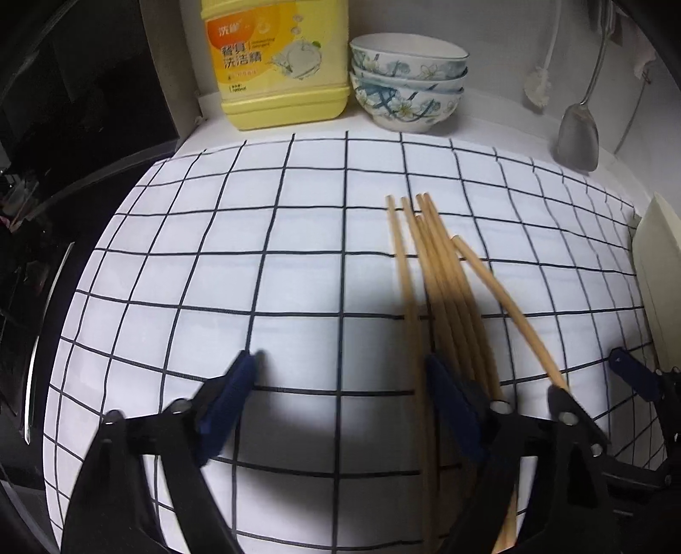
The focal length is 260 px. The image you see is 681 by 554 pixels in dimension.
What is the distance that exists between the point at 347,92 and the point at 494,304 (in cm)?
23.7

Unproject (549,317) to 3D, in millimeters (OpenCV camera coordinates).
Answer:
(133, 21, 127)

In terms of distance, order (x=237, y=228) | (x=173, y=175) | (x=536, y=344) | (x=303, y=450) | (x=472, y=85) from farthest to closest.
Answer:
1. (x=472, y=85)
2. (x=173, y=175)
3. (x=237, y=228)
4. (x=536, y=344)
5. (x=303, y=450)

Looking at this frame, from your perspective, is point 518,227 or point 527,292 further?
point 518,227

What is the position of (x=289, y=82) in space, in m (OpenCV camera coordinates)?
(-0.049, -0.193, 0.191)

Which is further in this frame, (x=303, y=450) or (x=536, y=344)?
(x=536, y=344)

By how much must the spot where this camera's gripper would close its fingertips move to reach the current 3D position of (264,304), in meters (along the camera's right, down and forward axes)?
(-0.040, -0.025, 0.003)

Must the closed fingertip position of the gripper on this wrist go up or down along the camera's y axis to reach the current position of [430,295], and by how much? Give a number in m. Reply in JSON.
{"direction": "up", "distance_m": 0.029}

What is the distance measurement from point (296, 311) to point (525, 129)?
1.350ft

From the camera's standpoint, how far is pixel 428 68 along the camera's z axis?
0.486 feet

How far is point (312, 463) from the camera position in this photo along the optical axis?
0.309 feet

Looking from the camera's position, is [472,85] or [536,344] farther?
[472,85]

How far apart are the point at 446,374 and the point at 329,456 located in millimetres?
61

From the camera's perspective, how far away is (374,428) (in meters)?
0.102

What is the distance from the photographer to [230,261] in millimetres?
148

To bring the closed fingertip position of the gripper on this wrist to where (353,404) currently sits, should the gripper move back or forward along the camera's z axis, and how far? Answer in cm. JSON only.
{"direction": "back", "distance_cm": 2.2}

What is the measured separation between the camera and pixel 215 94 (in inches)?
9.71

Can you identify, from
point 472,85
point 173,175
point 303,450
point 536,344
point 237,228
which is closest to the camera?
point 303,450

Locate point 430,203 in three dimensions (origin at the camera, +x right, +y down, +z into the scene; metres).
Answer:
(0.063, -0.057, 0.169)

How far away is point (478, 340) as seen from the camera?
0.395 feet

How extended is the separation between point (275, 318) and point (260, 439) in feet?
0.201

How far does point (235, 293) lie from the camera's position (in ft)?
0.449

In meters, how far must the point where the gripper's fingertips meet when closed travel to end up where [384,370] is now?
0.026

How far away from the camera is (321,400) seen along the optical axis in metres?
0.109

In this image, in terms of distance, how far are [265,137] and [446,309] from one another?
0.773 feet

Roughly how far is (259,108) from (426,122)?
0.166m

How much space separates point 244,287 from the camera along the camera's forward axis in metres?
0.139
